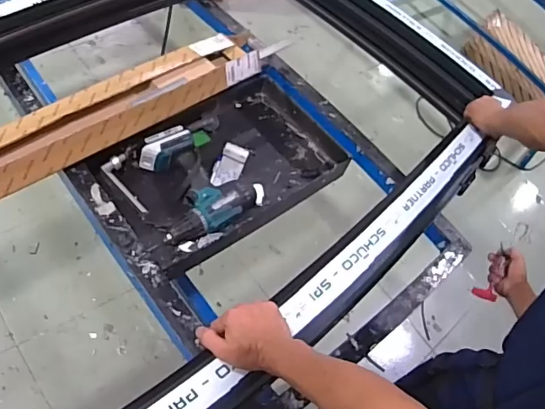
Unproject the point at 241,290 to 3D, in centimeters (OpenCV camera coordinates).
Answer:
(-9.6, 28.6, 172.3)

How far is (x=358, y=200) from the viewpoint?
201.2cm

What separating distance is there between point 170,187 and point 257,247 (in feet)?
2.920

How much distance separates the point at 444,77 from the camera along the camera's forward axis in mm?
1284

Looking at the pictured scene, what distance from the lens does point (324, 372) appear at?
54.2 cm

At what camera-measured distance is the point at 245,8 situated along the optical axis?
307.8 cm

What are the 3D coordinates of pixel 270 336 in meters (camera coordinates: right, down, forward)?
(0.003, 0.164, 0.637)

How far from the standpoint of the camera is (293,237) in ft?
6.369

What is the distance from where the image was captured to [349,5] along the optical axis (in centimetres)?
139.9

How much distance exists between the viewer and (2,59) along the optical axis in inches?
37.63

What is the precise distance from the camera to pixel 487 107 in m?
1.014

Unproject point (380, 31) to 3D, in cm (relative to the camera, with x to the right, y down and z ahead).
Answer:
(32.3, -47.0, 138.9)

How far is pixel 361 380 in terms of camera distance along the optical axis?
19.39 inches
